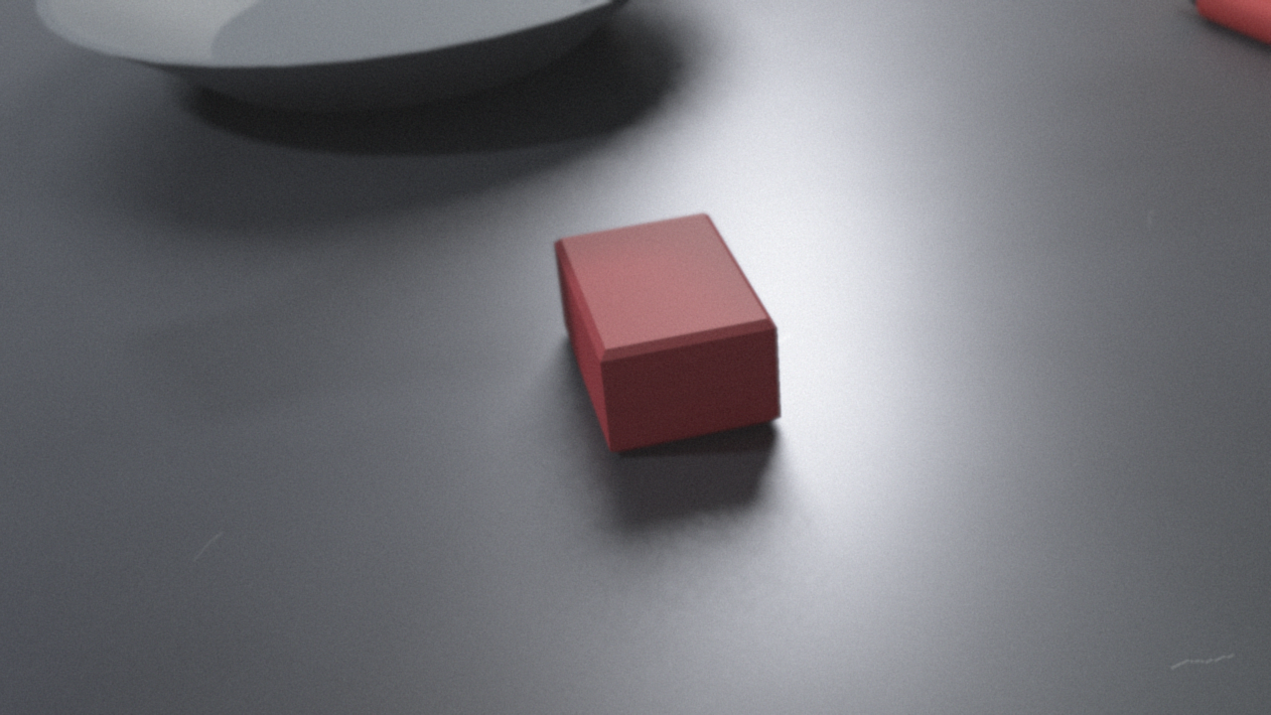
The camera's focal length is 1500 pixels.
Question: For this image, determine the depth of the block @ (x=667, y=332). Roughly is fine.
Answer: 8 in

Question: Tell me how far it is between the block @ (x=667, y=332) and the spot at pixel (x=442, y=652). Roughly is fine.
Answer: 2 in

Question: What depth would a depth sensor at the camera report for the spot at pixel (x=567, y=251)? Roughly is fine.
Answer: 9 in

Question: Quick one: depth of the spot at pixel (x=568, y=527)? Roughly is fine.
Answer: 8 in

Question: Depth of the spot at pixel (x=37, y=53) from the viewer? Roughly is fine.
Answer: 16 in

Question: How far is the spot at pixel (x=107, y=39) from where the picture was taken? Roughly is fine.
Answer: 14 in

